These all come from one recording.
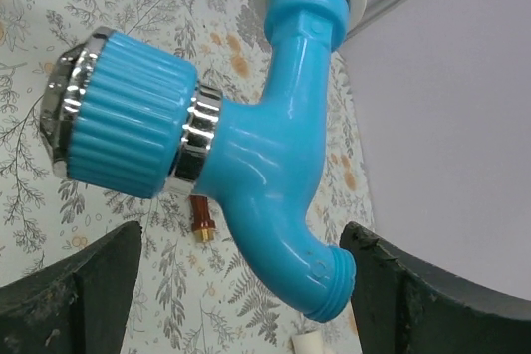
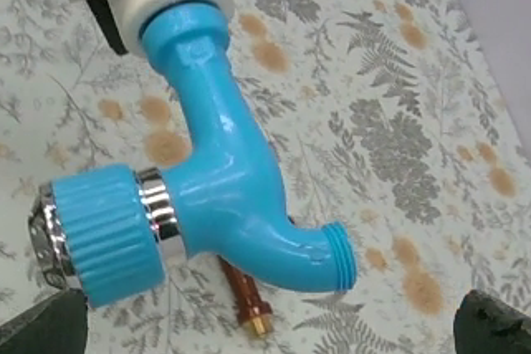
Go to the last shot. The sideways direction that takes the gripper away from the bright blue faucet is right.
